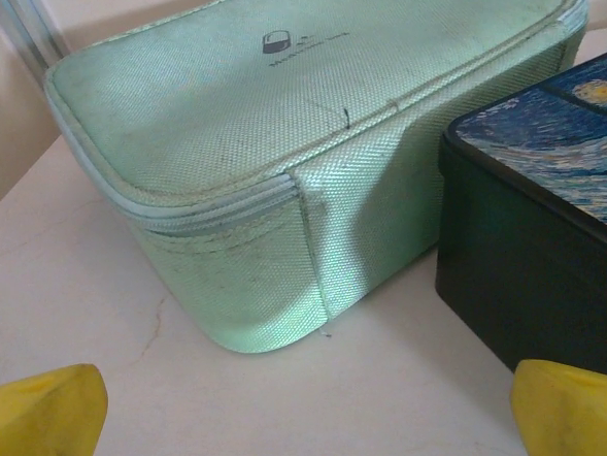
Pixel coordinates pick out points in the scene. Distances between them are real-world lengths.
Distance (pixel (258,431), pixel (456,118)) ... 142 mm
pixel (393,343) vs pixel (592,87) closest ... pixel (592,87)
depth reading for the green case at (279,140) ... 146 mm
